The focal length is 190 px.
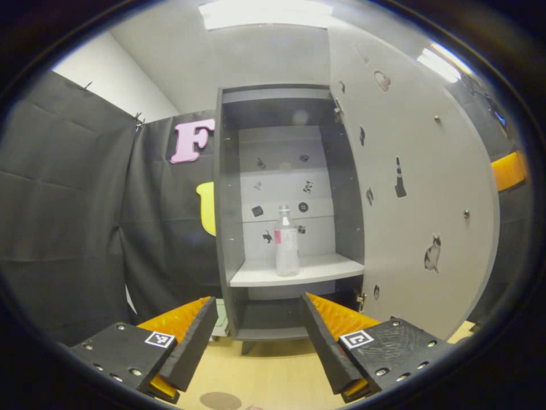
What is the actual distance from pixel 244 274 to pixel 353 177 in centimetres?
45.3

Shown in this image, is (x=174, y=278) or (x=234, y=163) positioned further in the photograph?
(x=174, y=278)

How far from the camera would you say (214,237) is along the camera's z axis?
87.9 centimetres

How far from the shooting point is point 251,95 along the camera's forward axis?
503mm

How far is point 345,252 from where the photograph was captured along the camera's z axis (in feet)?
1.938

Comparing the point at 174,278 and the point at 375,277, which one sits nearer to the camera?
the point at 375,277

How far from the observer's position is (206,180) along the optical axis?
3.106 ft

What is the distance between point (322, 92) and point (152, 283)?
135.6 centimetres

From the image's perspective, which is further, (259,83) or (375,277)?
(259,83)

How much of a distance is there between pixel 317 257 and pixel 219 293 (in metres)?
0.571

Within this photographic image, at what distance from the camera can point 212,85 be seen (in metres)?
1.945

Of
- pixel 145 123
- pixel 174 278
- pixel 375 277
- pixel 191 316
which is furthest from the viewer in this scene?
pixel 145 123

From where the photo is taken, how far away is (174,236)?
34.19 inches

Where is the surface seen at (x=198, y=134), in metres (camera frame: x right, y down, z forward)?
(-0.461, -0.509, 1.005)

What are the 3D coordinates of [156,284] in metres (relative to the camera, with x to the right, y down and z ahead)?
(-0.681, 0.536, 0.817)

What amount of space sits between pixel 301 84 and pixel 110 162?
1142mm

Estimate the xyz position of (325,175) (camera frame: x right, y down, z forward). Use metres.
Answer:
(0.223, -0.144, 0.746)

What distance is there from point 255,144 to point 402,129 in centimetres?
64.4

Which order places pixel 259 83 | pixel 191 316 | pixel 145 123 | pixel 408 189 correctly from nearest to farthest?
pixel 191 316 → pixel 408 189 → pixel 259 83 → pixel 145 123

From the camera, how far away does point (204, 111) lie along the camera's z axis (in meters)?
1.066

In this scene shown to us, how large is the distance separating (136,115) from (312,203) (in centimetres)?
152.4

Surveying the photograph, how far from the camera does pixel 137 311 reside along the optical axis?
2.474 feet

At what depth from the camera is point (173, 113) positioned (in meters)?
2.197
